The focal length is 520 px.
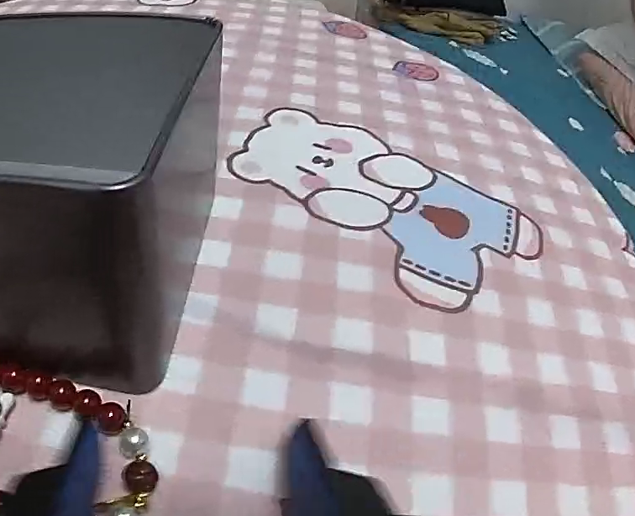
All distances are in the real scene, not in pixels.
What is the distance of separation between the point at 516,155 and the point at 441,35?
111.5cm

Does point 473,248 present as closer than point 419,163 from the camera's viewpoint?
Yes

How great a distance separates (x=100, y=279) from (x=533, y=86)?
1.27m

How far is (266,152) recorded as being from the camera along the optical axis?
220 mm

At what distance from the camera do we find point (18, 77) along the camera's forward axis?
0.16m

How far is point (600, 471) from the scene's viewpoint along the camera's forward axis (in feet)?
0.45

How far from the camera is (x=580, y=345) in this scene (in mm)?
175

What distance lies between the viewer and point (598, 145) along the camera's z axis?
3.319ft

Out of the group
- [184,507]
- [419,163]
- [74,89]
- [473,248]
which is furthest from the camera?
[419,163]

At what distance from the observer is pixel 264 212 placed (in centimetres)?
19.1

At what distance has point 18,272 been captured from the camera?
0.320 feet

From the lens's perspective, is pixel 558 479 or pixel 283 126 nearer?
pixel 558 479

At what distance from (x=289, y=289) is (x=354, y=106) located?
13.6 cm

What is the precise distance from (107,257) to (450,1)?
134.1cm

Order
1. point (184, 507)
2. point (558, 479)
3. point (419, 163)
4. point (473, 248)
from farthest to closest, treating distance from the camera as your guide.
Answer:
point (419, 163), point (473, 248), point (558, 479), point (184, 507)

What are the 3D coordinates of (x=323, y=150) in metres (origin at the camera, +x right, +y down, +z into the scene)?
(0.004, -0.048, 0.228)

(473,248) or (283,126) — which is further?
(283,126)

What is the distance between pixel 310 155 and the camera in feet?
0.73

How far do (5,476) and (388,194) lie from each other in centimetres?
17.3

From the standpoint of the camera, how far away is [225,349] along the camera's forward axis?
0.476 feet

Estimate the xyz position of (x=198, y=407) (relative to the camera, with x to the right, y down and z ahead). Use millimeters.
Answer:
(-31, 39, 130)

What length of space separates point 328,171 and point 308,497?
5.70 inches

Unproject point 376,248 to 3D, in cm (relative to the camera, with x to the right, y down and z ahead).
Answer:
(2.2, -0.4, 18.8)
